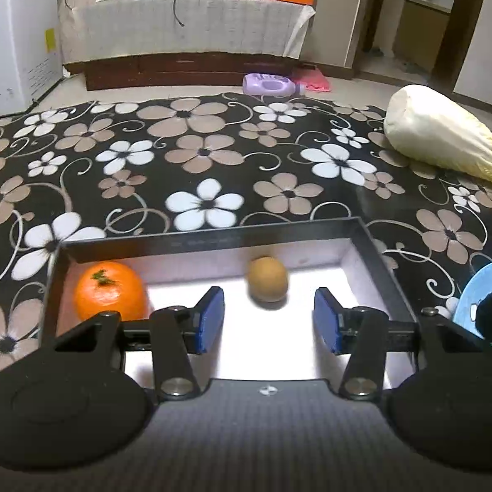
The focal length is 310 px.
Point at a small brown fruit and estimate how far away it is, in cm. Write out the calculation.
Location: (268, 279)
Opposite edges: (267, 256), (267, 302)
Apparent span = 302 - 256 = 46 px
Physical span ≈ 2.5 cm
Depth = focal length · physical span / apparent span = 310 · 2.5 / 46 = 16.8 cm
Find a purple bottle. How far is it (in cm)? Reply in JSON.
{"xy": [268, 85], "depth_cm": 145.3}
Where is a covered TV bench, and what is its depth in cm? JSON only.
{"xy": [187, 24], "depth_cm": 127.1}
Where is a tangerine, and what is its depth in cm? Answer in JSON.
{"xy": [111, 297], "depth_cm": 13.3}
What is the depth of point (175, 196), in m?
0.24
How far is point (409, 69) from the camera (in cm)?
268.9
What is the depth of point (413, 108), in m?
0.29
